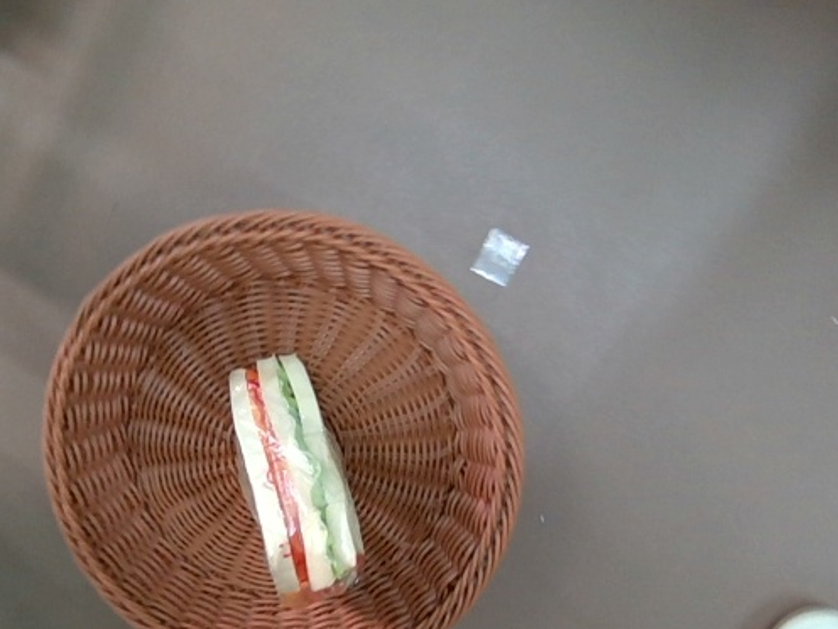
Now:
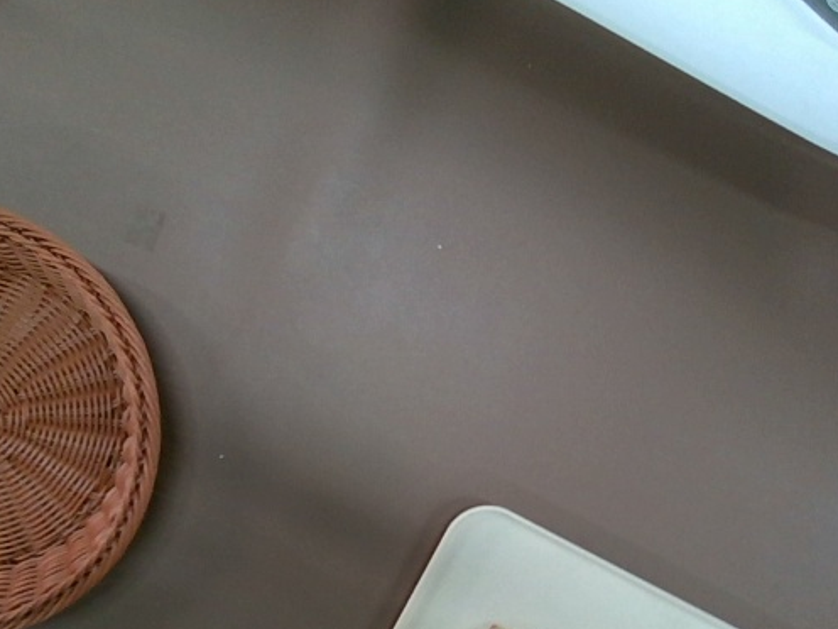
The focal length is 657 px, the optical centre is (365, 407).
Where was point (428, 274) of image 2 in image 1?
[816, 352]
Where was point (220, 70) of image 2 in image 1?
[621, 80]
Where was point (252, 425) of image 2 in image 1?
[581, 490]
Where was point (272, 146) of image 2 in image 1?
[666, 180]
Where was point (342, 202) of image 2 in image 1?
[734, 256]
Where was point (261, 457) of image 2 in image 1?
[584, 525]
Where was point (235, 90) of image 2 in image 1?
[635, 107]
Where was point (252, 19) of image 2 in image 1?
[672, 20]
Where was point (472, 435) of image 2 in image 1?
[824, 534]
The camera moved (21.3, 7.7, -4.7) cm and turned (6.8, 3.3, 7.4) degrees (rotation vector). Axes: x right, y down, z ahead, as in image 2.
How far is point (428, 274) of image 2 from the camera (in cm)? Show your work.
Match in image 1: (816, 352)
Lens distortion: small
With the camera's turn undone = (816, 352) rotated by (-6.8, -3.3, -7.4) degrees = (754, 378)
Shift in x = 754 − 428 = 326 px
Pixels from centre = 754 − 365 = 389 px
Depth = (focal length × move right − pixels from centre × move ahead) ÷ shift = (657 × 21.3 − 389 × (-4.7)) ÷ 326 = (13994.1 − (-1828.3)) ÷ 326 = 15822.4 ÷ 326 = 48.5 cm
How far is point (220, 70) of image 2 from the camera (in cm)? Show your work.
Match in image 1: (621, 80)
Lens distortion: small
With the camera's turn undone = (621, 80) rotated by (-6.8, -3.3, -7.4) degrees = (531, 152)
Shift in x = 531 − 220 = 311 px
Pixels from centre = 531 − 365 = 166 px
Depth = (focal length × move right − pixels from centre × move ahead) ÷ shift = (657 × 21.3 − 166 × (-4.7)) ÷ 311 = (13994.1 − (-780.2)) ÷ 311 = 14774.3 ÷ 311 = 47.5 cm
